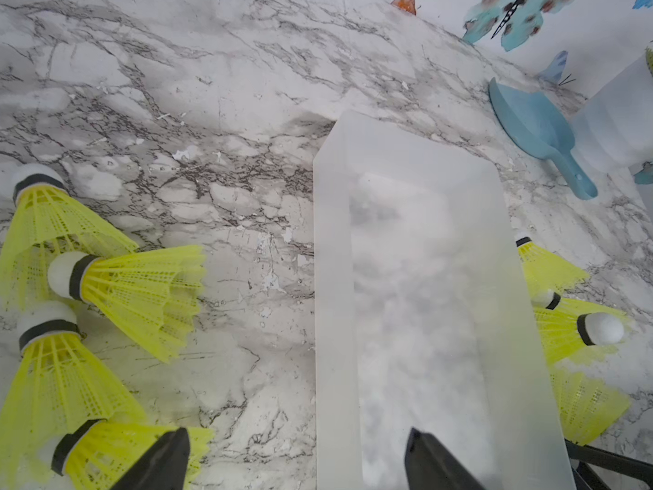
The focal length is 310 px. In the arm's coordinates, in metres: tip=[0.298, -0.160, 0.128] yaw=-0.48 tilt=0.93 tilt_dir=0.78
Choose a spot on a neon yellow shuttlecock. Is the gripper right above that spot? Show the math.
Neon yellow shuttlecock: pixel (53, 226)
Where the gripper would land: (226, 426)
Offset right in the picture: about -0.101 m
Offset up in the picture: about 0.088 m
Picture right, in the arm's axes = (cos(yaw), sin(yaw)) = (cos(-0.48), sin(-0.48)) = (0.887, -0.462)
Picture up, in the arm's axes = (-sin(yaw), cos(yaw)) = (0.462, 0.887)
Move = offset right * picture right + offset up * picture up = -0.101 * (0.887, -0.462) + 0.088 * (0.462, 0.887) = (-0.049, 0.125) m
New position = tip + move = (0.298, -0.160) + (-0.049, 0.125) = (0.249, -0.035) m
Length of the move = sqrt((-0.049)^2 + 0.125^2) = 0.134 m
Lined up (within 0.02 m)? 0.134 >= 0.02, so no
